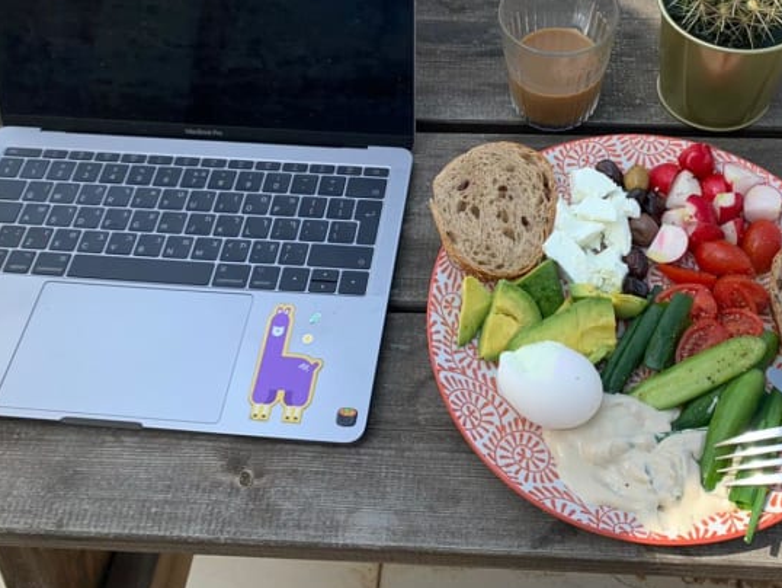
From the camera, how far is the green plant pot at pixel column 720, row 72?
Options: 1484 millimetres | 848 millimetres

848 millimetres

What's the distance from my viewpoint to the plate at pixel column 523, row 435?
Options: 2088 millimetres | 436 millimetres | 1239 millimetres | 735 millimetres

735 millimetres

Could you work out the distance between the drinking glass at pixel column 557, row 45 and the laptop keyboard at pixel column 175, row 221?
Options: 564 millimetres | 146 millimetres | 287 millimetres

287 millimetres

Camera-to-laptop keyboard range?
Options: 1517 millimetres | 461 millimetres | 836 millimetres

836 millimetres

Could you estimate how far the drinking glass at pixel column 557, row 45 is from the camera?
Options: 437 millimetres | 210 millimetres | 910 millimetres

910 millimetres

